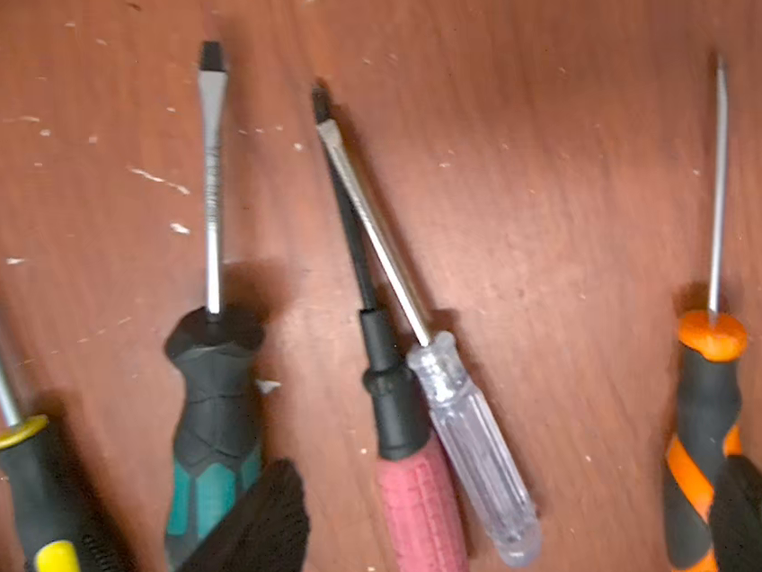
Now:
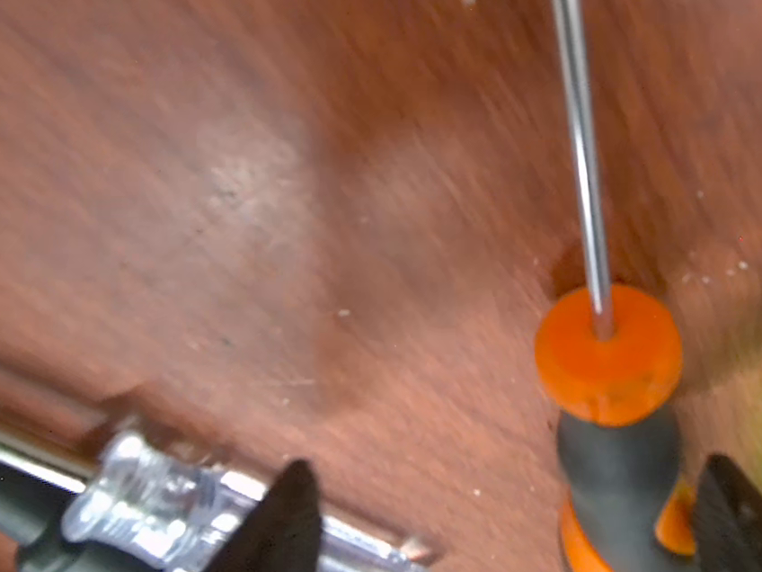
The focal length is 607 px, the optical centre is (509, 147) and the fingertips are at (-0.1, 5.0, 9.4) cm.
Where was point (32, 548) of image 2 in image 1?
[378, 374]
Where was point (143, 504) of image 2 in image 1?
[446, 369]
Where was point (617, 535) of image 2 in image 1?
[705, 439]
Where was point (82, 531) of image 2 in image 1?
[416, 366]
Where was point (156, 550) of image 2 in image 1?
[440, 396]
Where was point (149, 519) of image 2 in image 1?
[445, 378]
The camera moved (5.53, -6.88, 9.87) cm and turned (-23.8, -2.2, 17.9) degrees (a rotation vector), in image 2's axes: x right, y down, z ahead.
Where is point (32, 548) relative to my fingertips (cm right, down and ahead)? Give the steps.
Match in image 1: (378, 374)
Lens distortion: small
Without the rotation = (378, 374) rotated by (23.8, 2.2, -17.9) degrees = (443, 138)
Parallax in x = 443 - 32 = 411 px
Pixels from centre = 443 - 509 = -66 px
Depth = (focal length × move right - pixels from centre × move ahead) / parallax = (607 × 5.53 - (-66) × 9.87) / 411 = (3356.71 - (-651.42)) / 411 = 4008.13 / 411 = 9.8 cm
Right of the camera ≈ -7.7 cm
Down from the camera ≈ 6.1 cm
From the fingertips = (right, down, depth) - fingertips = (-7.7, 6.1, 9.8) - (-0.1, 5.0, 9.4) = (-7.6, 1.1, 0.4) cm
Would the fingertips close on that exact spot? no
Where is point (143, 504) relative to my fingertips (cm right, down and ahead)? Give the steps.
Match in image 1: (446, 369)
Lens distortion: small
Without the rotation = (446, 369) rotated by (23.8, 2.2, -17.9) degrees = (501, 116)
Parallax in y = 116 - 504 = -388 px
Pixels from centre = 116 - 147 = -31 px
Depth = (focal length × move down - pixels from centre × move ahead) / parallax = (607 × (-6.88) - (-31) × 9.87) / (-388) = (-4176.16 - (-305.97)) / (-388) = -3870.19 / (-388) = 10.0 cm
Right of the camera ≈ -6.0 cm
Down from the camera ≈ 5.5 cm
From the fingertips = (right, down, depth) - fingertips = (-6.0, 5.5, 10.0) - (-0.1, 5.0, 9.4) = (-5.9, 0.5, 0.6) cm
Would the fingertips close on that exact spot? no
